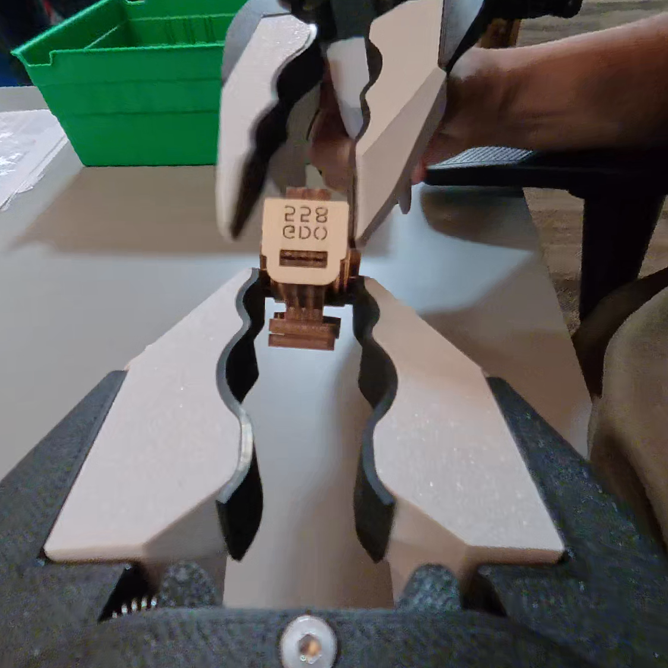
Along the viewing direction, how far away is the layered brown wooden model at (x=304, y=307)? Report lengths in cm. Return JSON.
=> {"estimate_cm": 13.0}
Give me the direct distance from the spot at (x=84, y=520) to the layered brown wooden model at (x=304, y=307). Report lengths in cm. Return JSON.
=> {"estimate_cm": 7.7}
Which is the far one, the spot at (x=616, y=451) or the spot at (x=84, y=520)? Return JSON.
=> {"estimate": "spot at (x=616, y=451)"}
